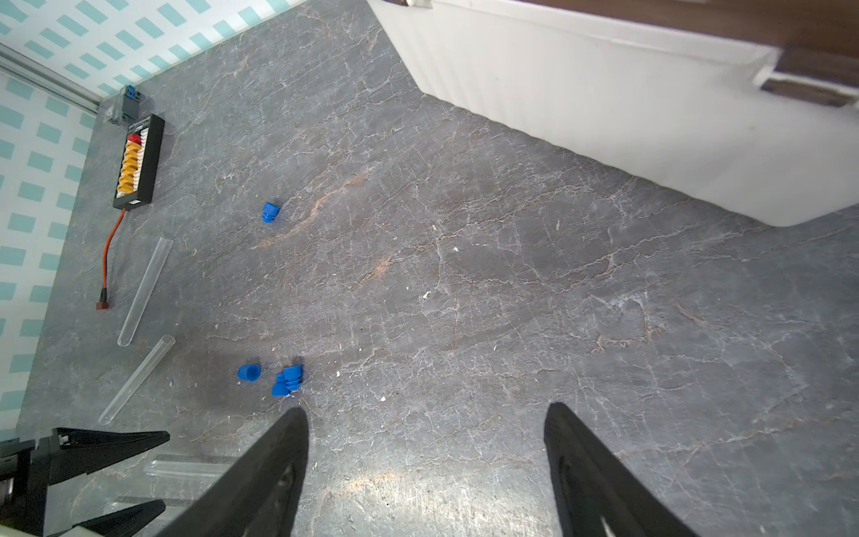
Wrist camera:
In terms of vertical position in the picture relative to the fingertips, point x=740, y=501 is further down.
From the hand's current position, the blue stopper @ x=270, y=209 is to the left.
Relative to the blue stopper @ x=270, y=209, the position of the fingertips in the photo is lower.
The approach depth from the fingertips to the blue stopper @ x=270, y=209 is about 0.283m.
